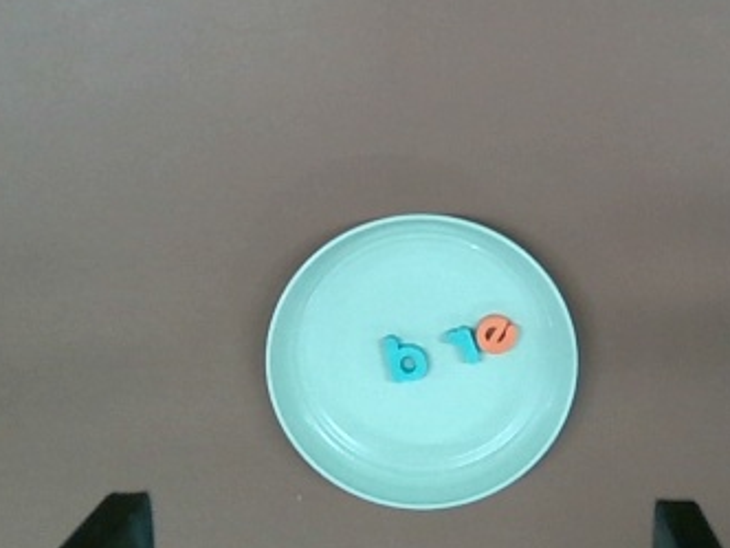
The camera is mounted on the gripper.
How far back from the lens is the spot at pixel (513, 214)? 53.9 cm.
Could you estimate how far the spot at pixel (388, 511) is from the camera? 60.5 cm.
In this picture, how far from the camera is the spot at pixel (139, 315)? 58.7 cm.
